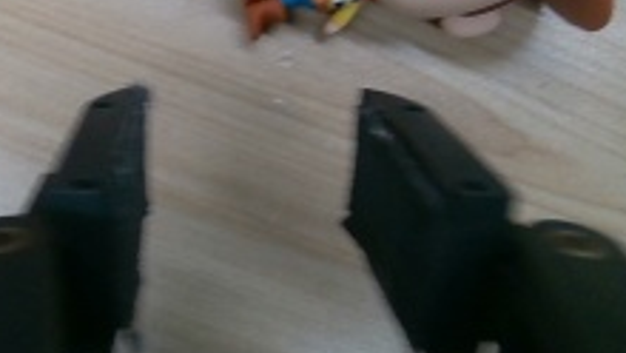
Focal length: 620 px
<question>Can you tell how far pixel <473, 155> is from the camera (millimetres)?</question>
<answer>about 85 millimetres</answer>
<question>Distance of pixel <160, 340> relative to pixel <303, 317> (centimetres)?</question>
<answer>about 3.1 centimetres</answer>
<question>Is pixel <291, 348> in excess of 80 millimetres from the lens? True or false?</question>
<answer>true</answer>
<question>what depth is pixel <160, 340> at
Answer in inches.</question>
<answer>about 5.2 inches</answer>
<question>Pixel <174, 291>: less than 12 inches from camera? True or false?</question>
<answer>true</answer>
